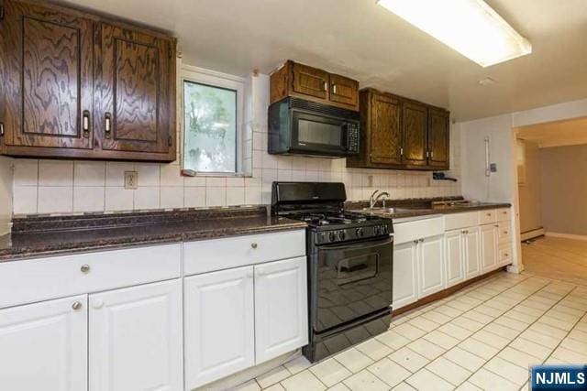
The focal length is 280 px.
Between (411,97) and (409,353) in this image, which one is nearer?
(409,353)

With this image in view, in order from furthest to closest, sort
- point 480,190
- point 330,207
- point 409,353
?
point 480,190, point 330,207, point 409,353

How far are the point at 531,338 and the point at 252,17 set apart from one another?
9.60 ft

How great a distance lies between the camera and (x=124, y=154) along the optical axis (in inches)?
63.1

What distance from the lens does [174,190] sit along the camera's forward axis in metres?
2.01

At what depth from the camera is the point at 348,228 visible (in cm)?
193

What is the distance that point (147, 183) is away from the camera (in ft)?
6.29

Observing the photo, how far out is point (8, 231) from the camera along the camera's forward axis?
1.49 meters

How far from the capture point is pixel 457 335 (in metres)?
2.14

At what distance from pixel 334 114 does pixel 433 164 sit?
1.71 meters

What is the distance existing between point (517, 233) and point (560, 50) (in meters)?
2.51

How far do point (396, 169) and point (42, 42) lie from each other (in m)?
3.17

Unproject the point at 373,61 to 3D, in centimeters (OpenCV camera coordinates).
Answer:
(62, -104, 218)

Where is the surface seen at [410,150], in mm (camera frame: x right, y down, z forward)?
(1299, -499, 3117)

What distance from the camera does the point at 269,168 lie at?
95.0 inches

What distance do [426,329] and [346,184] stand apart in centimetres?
147

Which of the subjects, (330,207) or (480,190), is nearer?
(330,207)

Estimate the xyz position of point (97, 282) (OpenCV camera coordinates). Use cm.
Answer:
(-87, 39, 124)

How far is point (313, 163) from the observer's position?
8.77ft

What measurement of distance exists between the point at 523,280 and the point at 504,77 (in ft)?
7.91

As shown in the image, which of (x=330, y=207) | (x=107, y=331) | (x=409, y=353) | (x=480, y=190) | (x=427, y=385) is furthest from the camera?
(x=480, y=190)

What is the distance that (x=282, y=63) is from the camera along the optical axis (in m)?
2.18

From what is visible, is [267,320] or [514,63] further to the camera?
[514,63]
